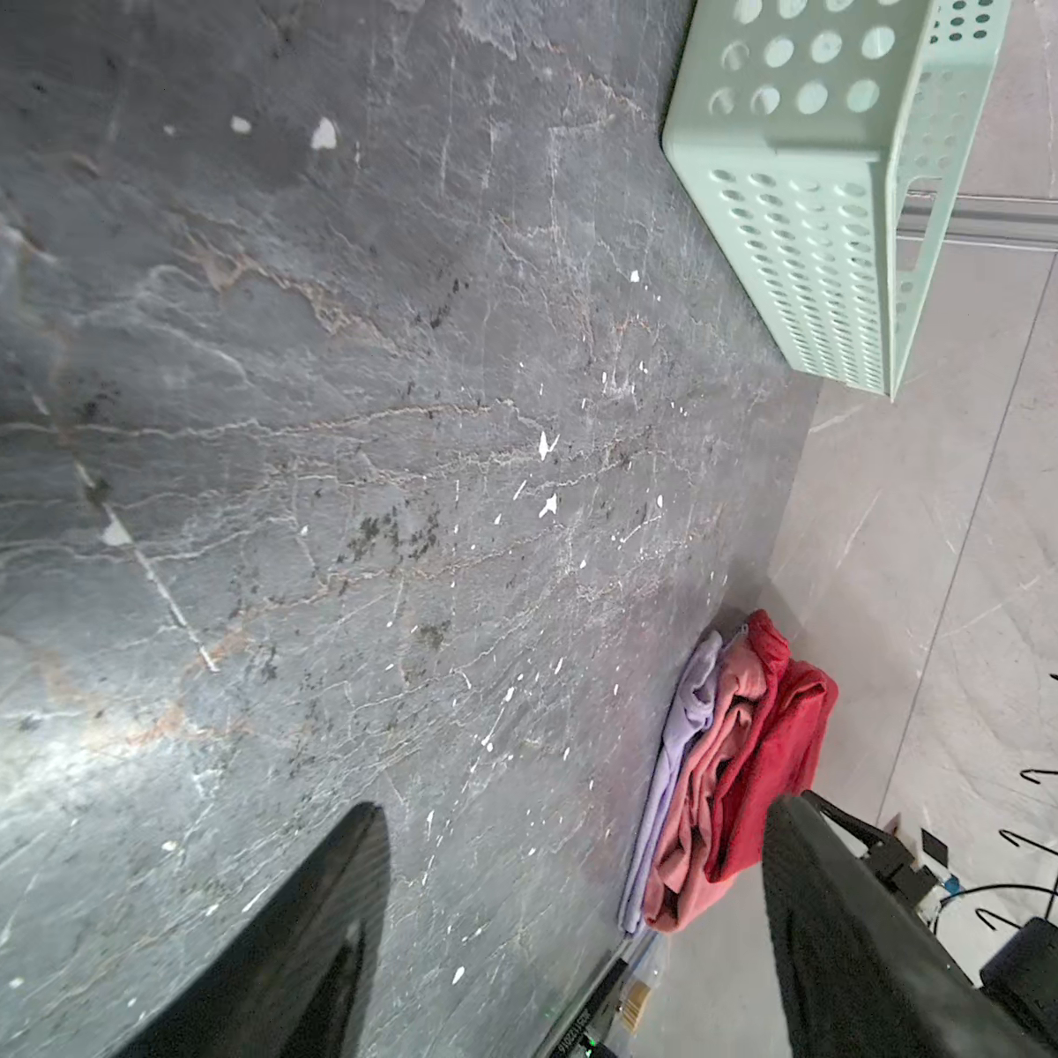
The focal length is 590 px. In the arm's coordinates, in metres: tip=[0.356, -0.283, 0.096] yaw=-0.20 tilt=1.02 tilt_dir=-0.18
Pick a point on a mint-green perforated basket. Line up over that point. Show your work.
Mint-green perforated basket: at (797, 230)
Where the gripper would land: (259, 658)
Error right in the image ≈ 0.216 m
Error up in the image ≈ 0.076 m
Image right, in the arm's axes = (cos(yaw), sin(yaw)) = (cos(-0.20), sin(-0.20)) = (0.980, -0.199)
Image up, in the arm's axes = (-sin(yaw), cos(yaw)) = (0.199, 0.980)
Move = error right × image right + error up × image up = 0.216 × (0.980, -0.199) + 0.076 × (0.199, 0.980) = (0.227, 0.031) m
Target = tip + move = (0.356, -0.283) + (0.227, 0.031) = (0.583, -0.252) m
Length of the move = √(0.227² + 0.031²) = 0.229 m
Lined up already (within 0.02 m)? 0.229 ≥ 0.02, so no
